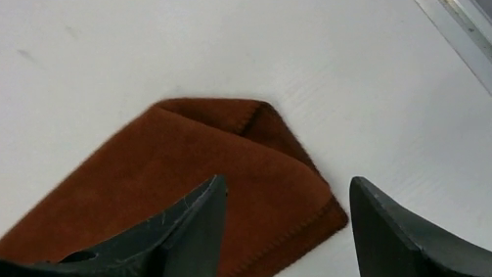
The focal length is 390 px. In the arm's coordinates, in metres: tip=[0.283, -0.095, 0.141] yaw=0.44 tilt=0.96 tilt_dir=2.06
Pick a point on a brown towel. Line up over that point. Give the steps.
Brown towel: at (186, 141)
Spot straight below the gripper: (300, 180)
Gap right in the image: about -0.082 m
Gap up in the image: about 0.028 m
Image right, in the arm's axes = (cos(yaw), sin(yaw)) = (cos(0.44), sin(0.44)) = (0.905, 0.426)
Image up, in the arm's axes = (-sin(yaw), cos(yaw)) = (-0.426, 0.905)
Move = gap right * image right + gap up * image up = -0.082 * (0.905, 0.426) + 0.028 * (-0.426, 0.905) = (-0.086, -0.010) m
Target = tip + move = (0.283, -0.095) + (-0.086, -0.010) = (0.197, -0.105) m
Distance to move = sqrt((-0.086)^2 + (-0.010)^2) = 0.087 m
Lined up before the move (within 0.02 m)? 0.087 >= 0.02, so no
